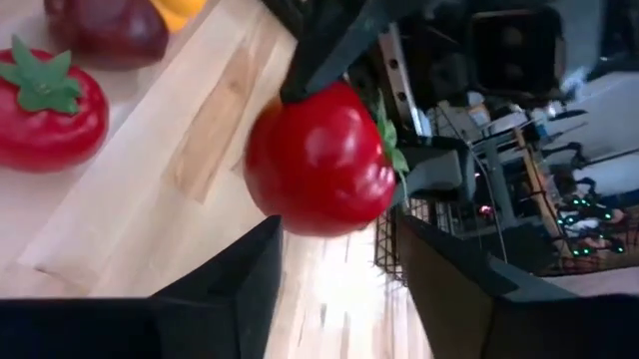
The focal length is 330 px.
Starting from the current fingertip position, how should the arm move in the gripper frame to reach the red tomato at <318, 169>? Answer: left: 1.0 centimeters, then up: 1.7 centimeters, then forward: 1.6 centimeters
